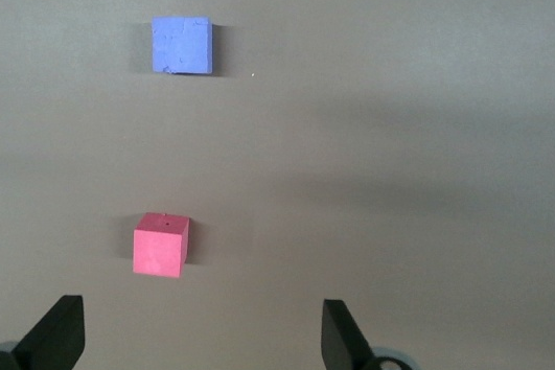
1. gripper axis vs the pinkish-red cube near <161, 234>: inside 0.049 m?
Nope.
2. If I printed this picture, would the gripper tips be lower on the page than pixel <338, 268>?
Yep.
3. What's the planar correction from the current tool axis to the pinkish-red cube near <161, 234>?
Left: 0.073 m and down: 0.048 m.
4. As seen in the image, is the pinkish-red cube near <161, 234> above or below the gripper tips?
Above.
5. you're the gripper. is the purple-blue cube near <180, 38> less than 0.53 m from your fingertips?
Yep.
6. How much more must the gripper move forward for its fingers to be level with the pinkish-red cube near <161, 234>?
0.330 m.
